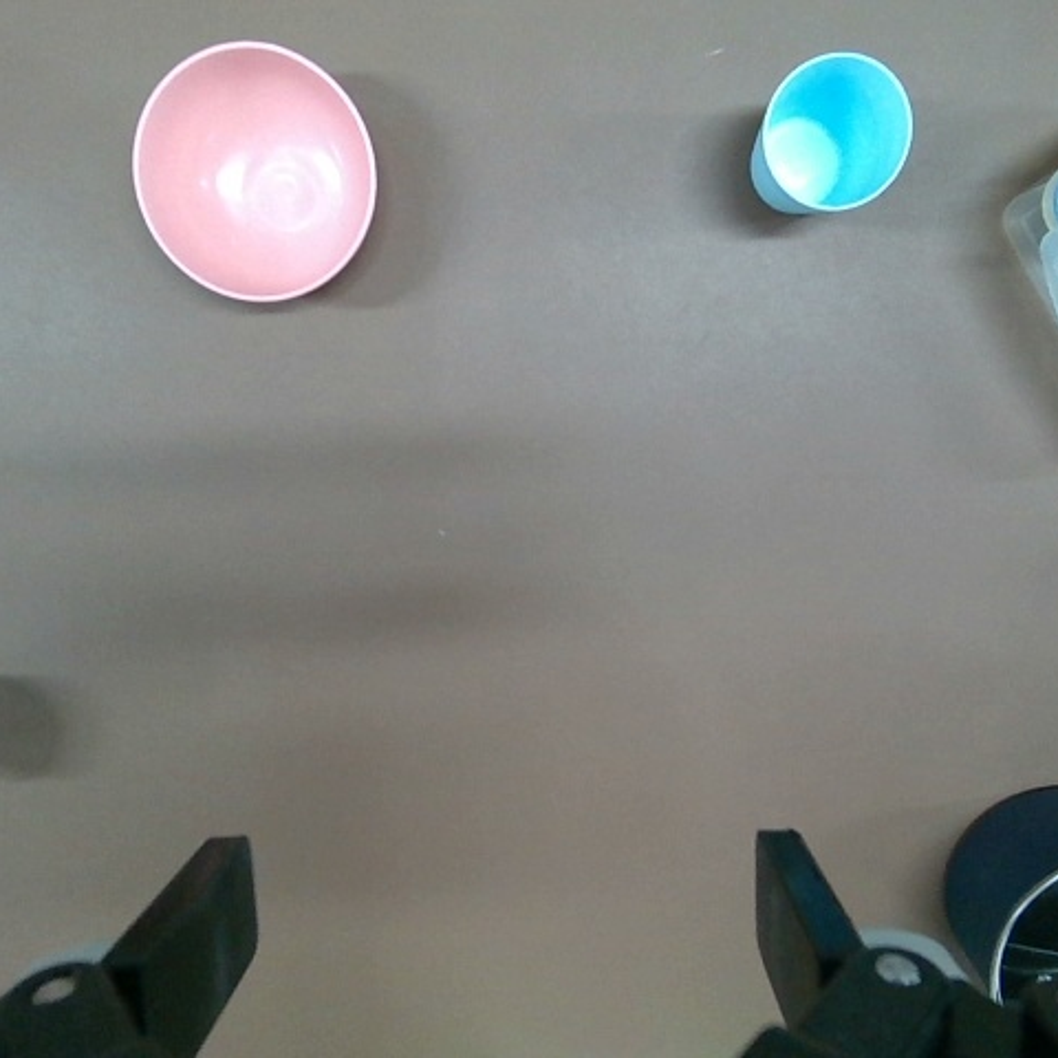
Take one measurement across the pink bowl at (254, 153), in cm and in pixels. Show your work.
Actual span ~ 13.3 cm
Edge pixels: (133, 171), (375, 171)
Apparent span = 375 - 133 = 242 px
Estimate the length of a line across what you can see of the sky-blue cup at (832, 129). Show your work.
Actual span ~ 8.5 cm
Edge pixels: (832, 54), (832, 210)
Apparent span = 210 - 54 = 156 px
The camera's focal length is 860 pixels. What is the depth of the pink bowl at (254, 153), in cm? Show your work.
Depth = focal length * actual span / apparent span = 860 * 13.3 / 242 = 47.3 cm
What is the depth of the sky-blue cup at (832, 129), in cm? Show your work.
Depth = focal length * actual span / apparent span = 860 * 8.5 / 156 = 46.9 cm
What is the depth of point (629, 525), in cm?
56.0
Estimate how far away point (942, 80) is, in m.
0.499
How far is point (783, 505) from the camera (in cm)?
55.6
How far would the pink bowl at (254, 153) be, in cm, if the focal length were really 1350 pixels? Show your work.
Depth = focal length * actual span / apparent span = 1350 * 13.3 / 242 = 74.2 cm
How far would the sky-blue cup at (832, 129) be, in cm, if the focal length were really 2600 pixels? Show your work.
Depth = focal length * actual span / apparent span = 2600 * 8.5 / 156 = 141.7 cm
